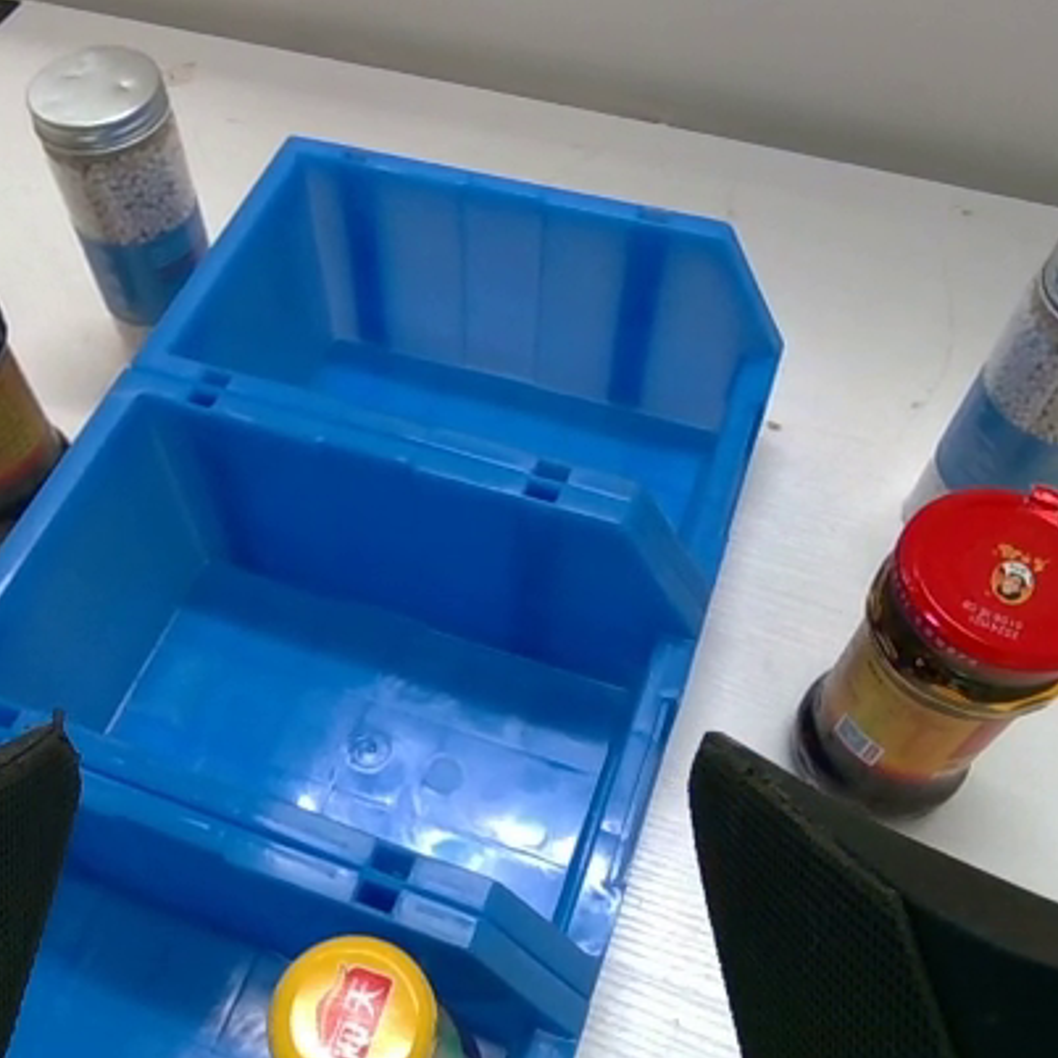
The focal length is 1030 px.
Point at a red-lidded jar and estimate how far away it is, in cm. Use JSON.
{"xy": [996, 598], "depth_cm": 30.3}
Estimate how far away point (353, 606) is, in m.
0.47
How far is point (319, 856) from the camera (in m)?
0.30
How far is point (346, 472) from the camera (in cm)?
38.6
